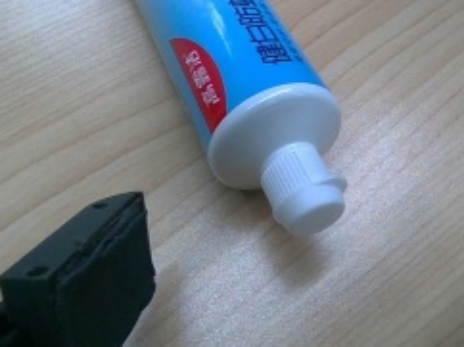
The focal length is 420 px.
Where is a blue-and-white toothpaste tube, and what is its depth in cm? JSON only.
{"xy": [261, 106], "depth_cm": 9.8}
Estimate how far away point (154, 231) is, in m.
0.121
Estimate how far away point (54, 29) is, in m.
0.152
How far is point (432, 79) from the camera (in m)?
0.153
